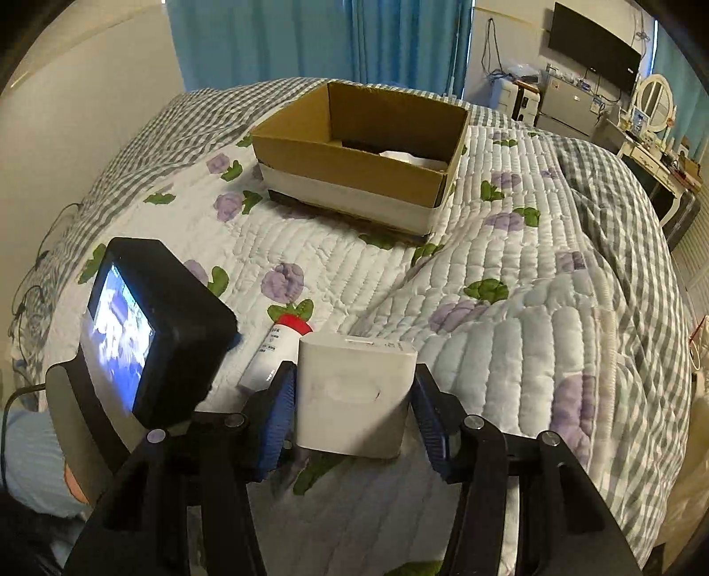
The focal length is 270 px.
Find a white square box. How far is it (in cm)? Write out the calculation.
Position in the image: (355, 394)
Edge pixels: (296, 389), (408, 403)
Span in pixels = √((408 - 296)² + (403 - 389)²) = 113 px
Physical span ≈ 4.5 cm
Distance from the camera = focal length × physical span / span in pixels = 270 × 4.5 / 113 = 10.8 cm
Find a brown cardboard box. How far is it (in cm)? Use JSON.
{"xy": [355, 173], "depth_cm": 24.7}
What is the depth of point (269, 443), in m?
0.07
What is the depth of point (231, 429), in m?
0.07
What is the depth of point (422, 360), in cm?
13.8
